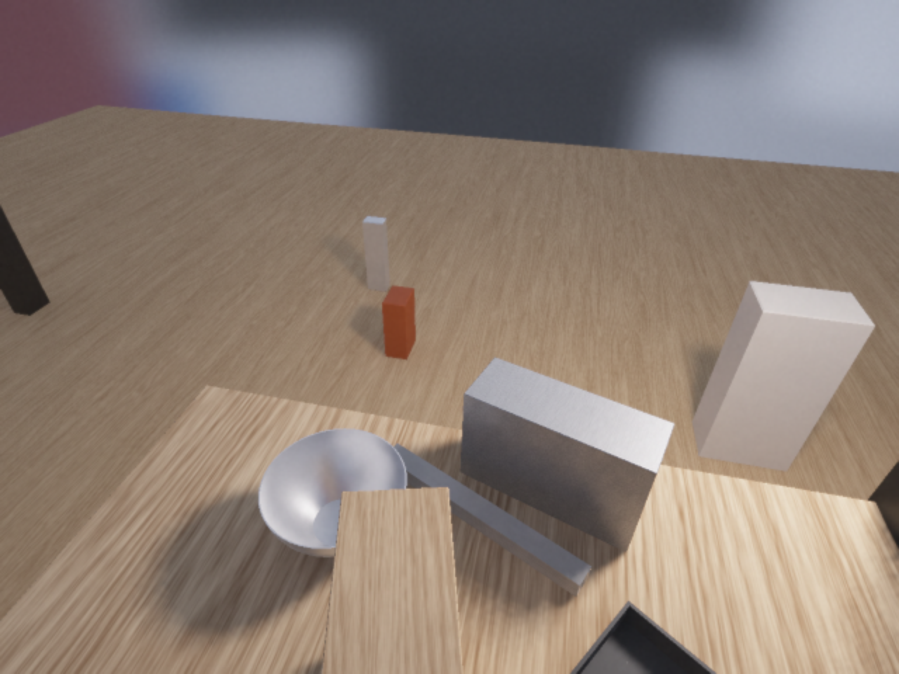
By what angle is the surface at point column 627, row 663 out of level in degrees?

0

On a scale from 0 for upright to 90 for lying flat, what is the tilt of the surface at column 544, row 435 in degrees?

1

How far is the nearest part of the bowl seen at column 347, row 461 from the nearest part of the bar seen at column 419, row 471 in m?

0.032

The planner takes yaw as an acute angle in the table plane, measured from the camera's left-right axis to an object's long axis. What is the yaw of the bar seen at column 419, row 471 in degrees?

38

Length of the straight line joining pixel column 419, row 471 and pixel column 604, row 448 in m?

0.238

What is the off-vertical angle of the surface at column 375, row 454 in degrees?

24

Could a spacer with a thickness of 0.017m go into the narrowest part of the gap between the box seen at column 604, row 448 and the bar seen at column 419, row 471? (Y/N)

Y

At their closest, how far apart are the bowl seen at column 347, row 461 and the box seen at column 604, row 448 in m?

0.083

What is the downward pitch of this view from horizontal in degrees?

37

